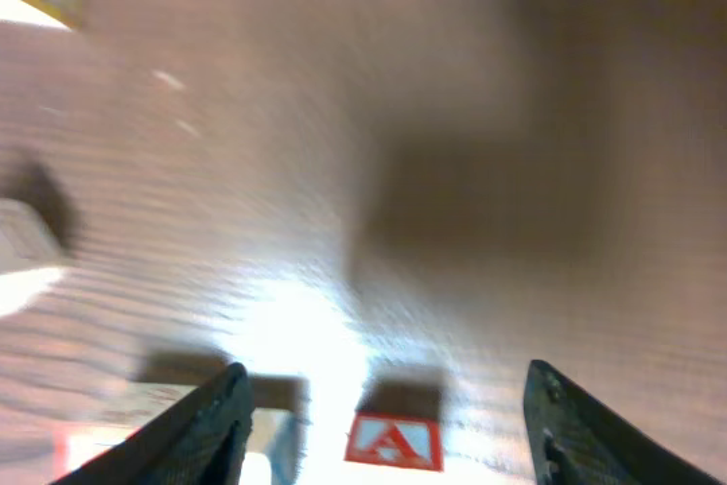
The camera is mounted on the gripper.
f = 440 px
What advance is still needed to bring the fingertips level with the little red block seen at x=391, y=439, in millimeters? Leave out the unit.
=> 26
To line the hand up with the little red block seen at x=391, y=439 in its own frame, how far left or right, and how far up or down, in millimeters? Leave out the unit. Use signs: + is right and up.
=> (4, -41)
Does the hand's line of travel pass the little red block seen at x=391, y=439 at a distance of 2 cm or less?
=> no
